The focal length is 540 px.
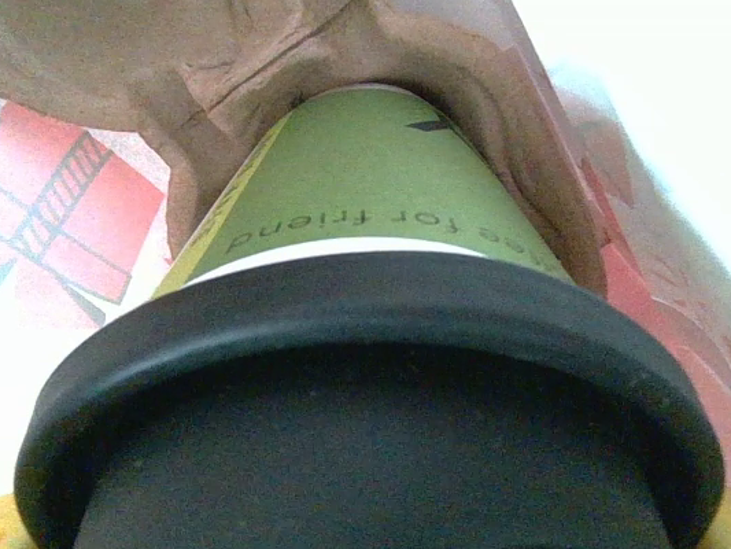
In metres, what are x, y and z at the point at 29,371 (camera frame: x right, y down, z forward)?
(-0.133, 0.038, 0.211)

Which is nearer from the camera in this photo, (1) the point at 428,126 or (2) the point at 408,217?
(2) the point at 408,217

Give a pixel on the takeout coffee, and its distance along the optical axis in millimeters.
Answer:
[369,188], 89 millimeters

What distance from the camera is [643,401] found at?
0.061m

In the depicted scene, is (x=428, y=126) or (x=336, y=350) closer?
(x=336, y=350)

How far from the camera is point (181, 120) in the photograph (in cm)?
17.7

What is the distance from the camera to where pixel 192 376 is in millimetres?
67

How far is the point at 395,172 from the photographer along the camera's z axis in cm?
9.5

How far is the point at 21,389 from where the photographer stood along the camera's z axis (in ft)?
0.708

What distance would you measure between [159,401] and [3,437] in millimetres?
215

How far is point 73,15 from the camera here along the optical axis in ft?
0.548

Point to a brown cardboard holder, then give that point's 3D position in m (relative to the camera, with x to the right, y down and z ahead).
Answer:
(137, 39), at (-0.073, -0.075, 0.173)

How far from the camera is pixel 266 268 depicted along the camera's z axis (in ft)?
0.213

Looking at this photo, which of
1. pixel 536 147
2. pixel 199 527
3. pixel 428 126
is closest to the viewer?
pixel 199 527

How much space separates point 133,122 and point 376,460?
6.25 inches

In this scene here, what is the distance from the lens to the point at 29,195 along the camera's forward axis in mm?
186

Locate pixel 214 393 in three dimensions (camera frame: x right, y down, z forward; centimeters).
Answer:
(-1.8, 1.4, 6.4)
